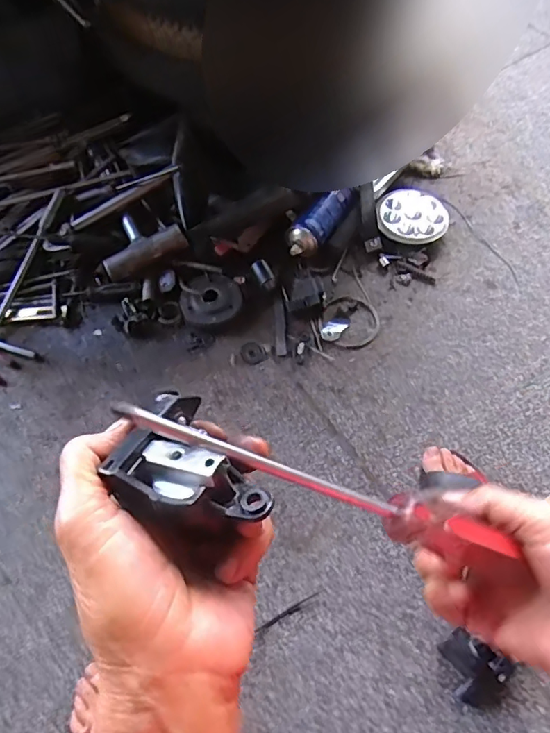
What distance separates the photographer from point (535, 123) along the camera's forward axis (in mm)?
1114

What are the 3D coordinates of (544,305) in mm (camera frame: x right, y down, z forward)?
(462, -106, 892)

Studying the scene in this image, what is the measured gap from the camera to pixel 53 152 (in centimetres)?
97.6

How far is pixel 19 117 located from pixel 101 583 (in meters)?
1.109

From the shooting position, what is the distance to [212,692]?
0.619 ft

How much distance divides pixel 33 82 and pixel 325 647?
1.105 m

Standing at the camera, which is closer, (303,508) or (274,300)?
(303,508)

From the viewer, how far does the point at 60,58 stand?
3.240ft

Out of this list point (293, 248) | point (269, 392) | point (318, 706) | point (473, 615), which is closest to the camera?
point (473, 615)

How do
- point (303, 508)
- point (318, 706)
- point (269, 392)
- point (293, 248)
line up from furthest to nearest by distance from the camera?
point (293, 248), point (269, 392), point (303, 508), point (318, 706)

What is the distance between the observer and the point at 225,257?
3.129 ft

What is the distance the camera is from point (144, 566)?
196 millimetres

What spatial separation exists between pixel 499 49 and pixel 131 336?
1.081m

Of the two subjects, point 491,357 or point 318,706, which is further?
point 491,357

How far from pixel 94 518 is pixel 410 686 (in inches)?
22.72

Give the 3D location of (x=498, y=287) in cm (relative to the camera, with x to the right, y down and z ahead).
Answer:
(39.2, -13.8, 91.1)

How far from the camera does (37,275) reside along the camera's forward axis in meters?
0.905

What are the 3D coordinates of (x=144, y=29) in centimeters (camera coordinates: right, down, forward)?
(-21.1, -54.7, 84.1)

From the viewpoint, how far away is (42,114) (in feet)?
3.410

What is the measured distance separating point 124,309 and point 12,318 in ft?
0.628

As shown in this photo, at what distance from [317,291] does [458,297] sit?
25.2 centimetres

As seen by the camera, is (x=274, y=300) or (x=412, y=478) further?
(x=274, y=300)

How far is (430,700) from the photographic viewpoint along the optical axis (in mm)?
610
